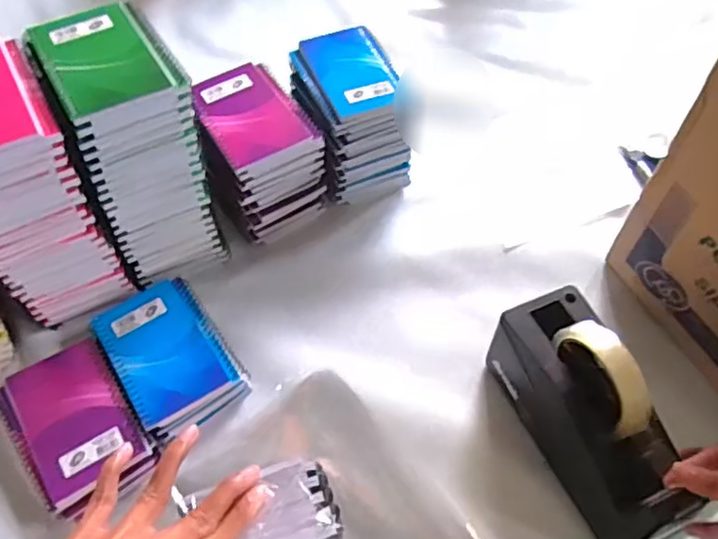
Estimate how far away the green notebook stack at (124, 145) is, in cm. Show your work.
Endpoints: (82, 10), (192, 266)
Actual span ≈ 26.7 cm
Span in pixels = √((192 − 82)² + (266 − 10)²) = 279 px
Focal length ≈ 630 px
Depth = focal length × actual span ÷ span in pixels = 630 × 26.7 ÷ 279 = 60.3 cm
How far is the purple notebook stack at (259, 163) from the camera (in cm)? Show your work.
Endpoints: (225, 72), (289, 231)
Actual span ≈ 18.4 cm
Span in pixels = √((289 − 225)² + (231 − 72)²) = 171 px
Depth = focal length × actual span ÷ span in pixels = 630 × 18.4 ÷ 171 = 67.8 cm
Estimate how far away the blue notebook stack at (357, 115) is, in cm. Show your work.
Endpoints: (323, 34), (383, 195)
Actual span ≈ 19.6 cm
Span in pixels = √((383 − 323)² + (195 − 34)²) = 172 px
Depth = focal length × actual span ÷ span in pixels = 630 × 19.6 ÷ 172 = 71.8 cm
